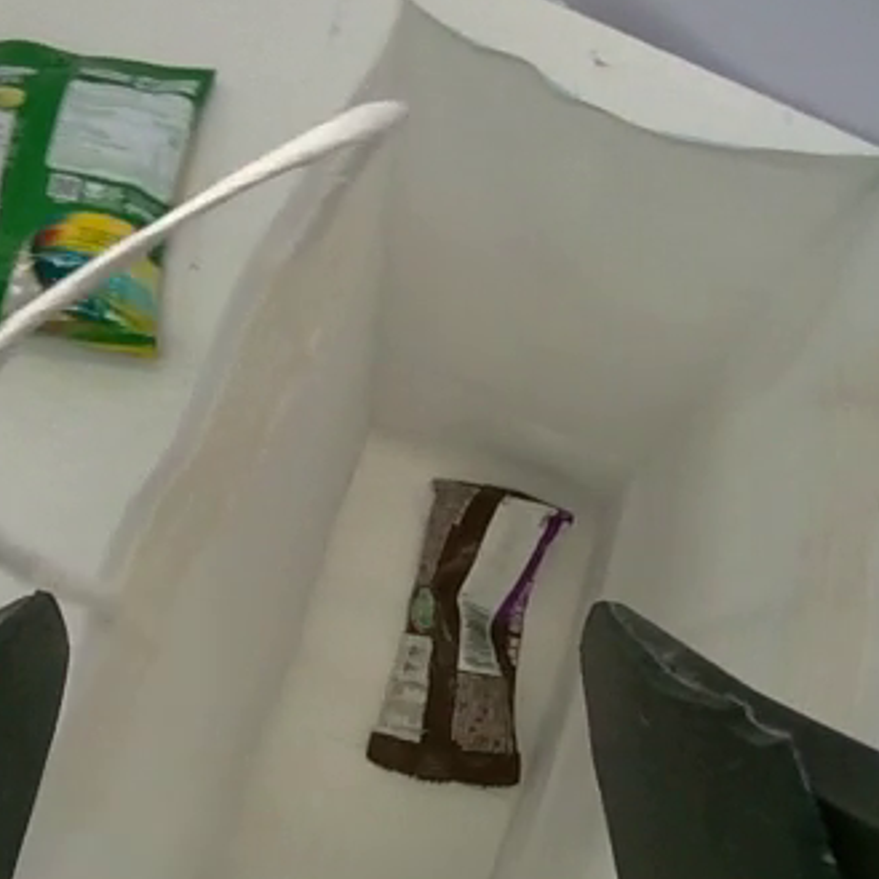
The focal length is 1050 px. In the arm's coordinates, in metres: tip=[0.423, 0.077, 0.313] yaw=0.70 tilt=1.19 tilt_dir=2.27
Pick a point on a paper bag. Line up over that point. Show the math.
Paper bag: at (642, 329)
Going straight down, the gripper lands at: (342, 759)
Offset right in the picture ≈ 0.086 m
Offset up in the picture ≈ 0.110 m
Picture right, in the arm's axes = (cos(yaw), sin(yaw)) = (cos(0.70), sin(0.70)) = (0.765, 0.644)
Picture up, in the arm's axes = (-sin(yaw), cos(yaw)) = (-0.644, 0.765)
Move = offset right × picture right + offset up × picture up = 0.086 × (0.765, 0.644) + 0.110 × (-0.644, 0.765) = (-0.005, 0.140) m
New position = tip + move = (0.423, 0.077) + (-0.005, 0.140) = (0.418, 0.217) m
Distance to move = √((-0.005)² + 0.140²) = 0.140 m
Lined up to begin with (within 0.02 m)? 0.140 ≥ 0.02, so no
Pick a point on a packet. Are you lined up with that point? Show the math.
Packet: at (54, 150)
Going straight down, the gripper lands at: (342, 759)
Offset right in the picture ≈ -0.131 m
Offset up in the picture ≈ 0.258 m
Picture right, in the arm's axes = (cos(yaw), sin(yaw)) = (cos(0.70), sin(0.70)) = (0.765, 0.644)
Picture up, in the arm's axes = (-sin(yaw), cos(yaw)) = (-0.644, 0.765)
Move = offset right × picture right + offset up × picture up = -0.131 × (0.765, 0.644) + 0.258 × (-0.644, 0.765) = (-0.266, 0.113) m
New position = tip + move = (0.423, 0.077) + (-0.266, 0.113) = (0.157, 0.190) m
Distance to move = √((-0.266)² + 0.113²) = 0.289 m
Lined up (within 0.02 m)? 0.289 ≥ 0.02, so no
